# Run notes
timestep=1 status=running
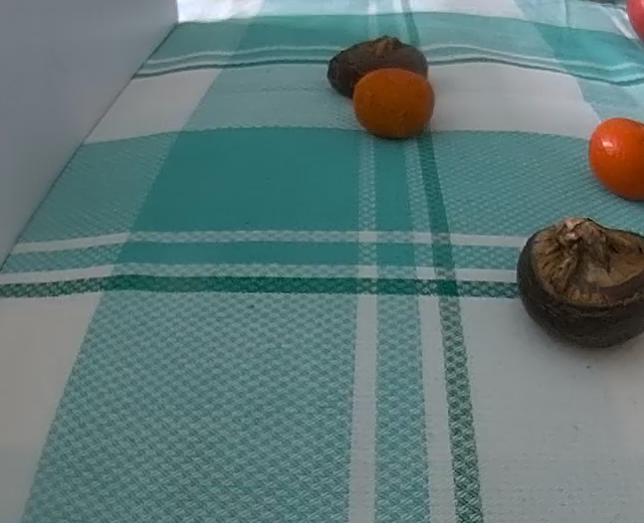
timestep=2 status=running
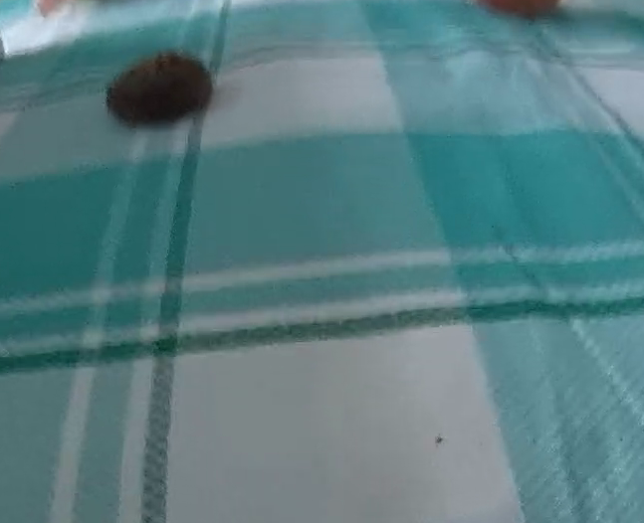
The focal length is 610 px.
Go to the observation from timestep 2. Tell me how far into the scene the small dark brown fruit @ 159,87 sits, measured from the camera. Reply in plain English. I'd say 23.9 cm.
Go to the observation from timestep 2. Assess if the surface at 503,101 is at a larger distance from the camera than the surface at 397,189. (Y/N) Y
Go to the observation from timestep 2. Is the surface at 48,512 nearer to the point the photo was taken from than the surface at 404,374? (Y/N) Y
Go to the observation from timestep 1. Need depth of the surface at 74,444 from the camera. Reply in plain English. It's roughly 13.3 cm from the lens.
